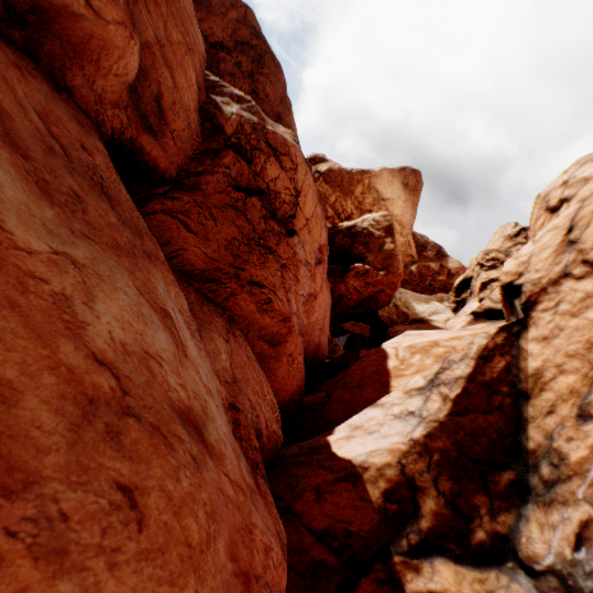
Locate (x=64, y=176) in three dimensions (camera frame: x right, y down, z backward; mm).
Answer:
(-4489, -2309, -7713)

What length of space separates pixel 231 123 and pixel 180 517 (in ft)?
64.3

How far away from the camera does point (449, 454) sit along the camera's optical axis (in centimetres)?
1182

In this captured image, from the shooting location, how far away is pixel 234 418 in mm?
9106

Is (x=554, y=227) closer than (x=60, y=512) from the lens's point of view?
No

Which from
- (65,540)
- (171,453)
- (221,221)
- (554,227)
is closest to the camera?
(65,540)

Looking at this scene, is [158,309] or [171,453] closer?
[171,453]

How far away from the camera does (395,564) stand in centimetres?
1009

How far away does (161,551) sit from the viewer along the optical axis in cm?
452

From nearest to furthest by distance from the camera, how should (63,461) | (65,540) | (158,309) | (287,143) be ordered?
1. (65,540)
2. (63,461)
3. (158,309)
4. (287,143)

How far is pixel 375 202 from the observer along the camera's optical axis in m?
56.3

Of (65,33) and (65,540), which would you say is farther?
(65,33)

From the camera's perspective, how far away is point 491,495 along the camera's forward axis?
11220mm

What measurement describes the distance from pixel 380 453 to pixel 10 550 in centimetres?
971

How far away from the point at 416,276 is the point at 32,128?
55.1m

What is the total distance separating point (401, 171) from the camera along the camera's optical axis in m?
60.1

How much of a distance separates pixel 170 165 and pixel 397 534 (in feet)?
49.2

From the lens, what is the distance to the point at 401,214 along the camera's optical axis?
5742 cm

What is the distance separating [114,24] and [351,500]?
15.2 meters

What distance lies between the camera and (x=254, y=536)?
6551 millimetres

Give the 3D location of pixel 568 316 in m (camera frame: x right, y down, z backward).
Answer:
(7.77, 0.59, -12.04)

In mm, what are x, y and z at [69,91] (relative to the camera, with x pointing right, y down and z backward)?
(-6699, -6037, -11793)

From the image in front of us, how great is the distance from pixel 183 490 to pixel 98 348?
2212mm
